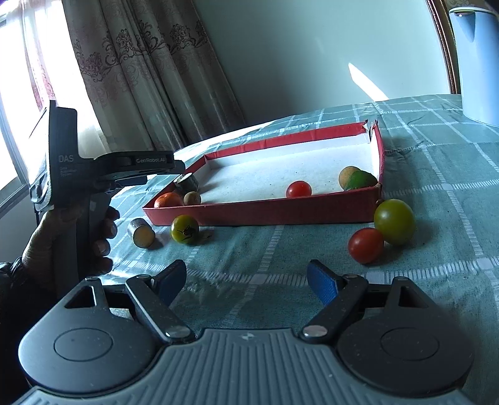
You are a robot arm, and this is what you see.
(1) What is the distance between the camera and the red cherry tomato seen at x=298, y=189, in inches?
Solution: 9.4 in
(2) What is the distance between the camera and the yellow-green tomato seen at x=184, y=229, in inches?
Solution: 9.9 in
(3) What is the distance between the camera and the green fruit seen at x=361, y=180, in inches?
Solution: 7.4 in
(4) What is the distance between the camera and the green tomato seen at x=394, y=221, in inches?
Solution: 5.6 in
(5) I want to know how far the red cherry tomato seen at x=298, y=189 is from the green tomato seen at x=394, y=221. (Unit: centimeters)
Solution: 11.3 cm
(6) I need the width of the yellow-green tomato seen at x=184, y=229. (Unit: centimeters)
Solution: 3.3 cm
